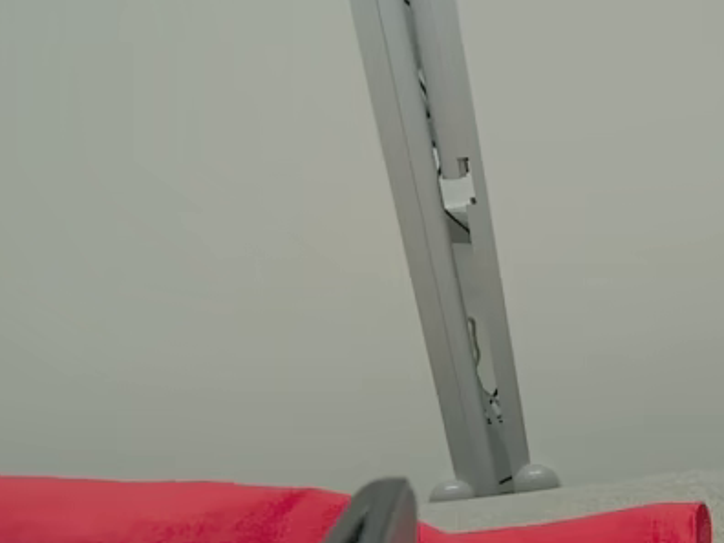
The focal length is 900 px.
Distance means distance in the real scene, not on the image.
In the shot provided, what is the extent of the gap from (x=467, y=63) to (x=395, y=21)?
5.7cm

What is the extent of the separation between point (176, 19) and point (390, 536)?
2.104ft

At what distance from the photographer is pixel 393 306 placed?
0.719 meters

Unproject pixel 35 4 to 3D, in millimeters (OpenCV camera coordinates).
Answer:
(-219, -182, 707)

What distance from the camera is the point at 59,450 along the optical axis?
800mm

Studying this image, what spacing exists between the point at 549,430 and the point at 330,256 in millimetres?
224

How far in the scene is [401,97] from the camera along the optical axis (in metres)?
0.681

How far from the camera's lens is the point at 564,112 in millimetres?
658

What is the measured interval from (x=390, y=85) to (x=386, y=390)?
23.7cm

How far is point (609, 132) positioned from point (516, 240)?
0.353 feet

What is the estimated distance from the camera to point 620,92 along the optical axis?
2.119 ft

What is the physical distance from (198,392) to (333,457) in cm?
11.8

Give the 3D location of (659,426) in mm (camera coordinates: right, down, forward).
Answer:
(239, 128, 708)

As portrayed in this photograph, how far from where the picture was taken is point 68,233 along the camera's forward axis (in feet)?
2.453

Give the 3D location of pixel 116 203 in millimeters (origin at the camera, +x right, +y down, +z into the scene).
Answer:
(-177, -47, 735)

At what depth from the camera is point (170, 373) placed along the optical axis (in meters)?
0.765

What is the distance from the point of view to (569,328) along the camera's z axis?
701 millimetres

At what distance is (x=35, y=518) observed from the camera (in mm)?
328
